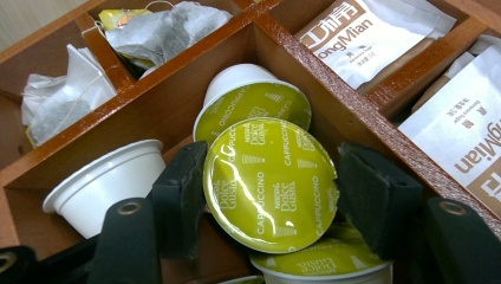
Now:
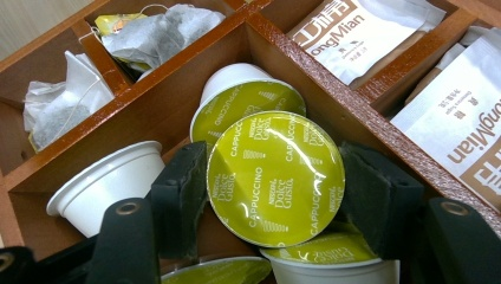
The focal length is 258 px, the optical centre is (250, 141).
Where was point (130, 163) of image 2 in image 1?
[130, 162]
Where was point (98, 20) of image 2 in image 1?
[102, 14]
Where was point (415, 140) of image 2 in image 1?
[423, 148]
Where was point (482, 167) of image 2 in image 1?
[490, 178]
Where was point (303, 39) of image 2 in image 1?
[310, 42]
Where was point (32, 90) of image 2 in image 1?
[31, 83]
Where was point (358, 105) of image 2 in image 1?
[366, 111]
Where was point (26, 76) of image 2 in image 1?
[26, 68]
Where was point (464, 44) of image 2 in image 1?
[474, 53]
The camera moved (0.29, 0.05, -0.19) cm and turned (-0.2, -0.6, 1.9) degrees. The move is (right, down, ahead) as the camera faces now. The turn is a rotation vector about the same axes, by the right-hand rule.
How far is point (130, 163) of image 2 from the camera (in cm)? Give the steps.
Match in image 1: (130, 162)
Lens distortion: small
Corrected for the turn = (130, 162) rotated by (0.2, 0.6, -1.9) degrees = (134, 165)
Shift in x = 134 − 130 = 4 px, too small to triangulate
Depth by eye ≈ 10.2 cm
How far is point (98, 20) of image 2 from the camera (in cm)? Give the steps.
Match in image 1: (102, 14)
Lens distortion: small
Corrected for the turn = (102, 14) rotated by (0.2, 0.6, -1.9) degrees = (101, 19)
Shift in x = 101 − 98 = 3 px, too small to triangulate
Depth by eye ≈ 13.0 cm
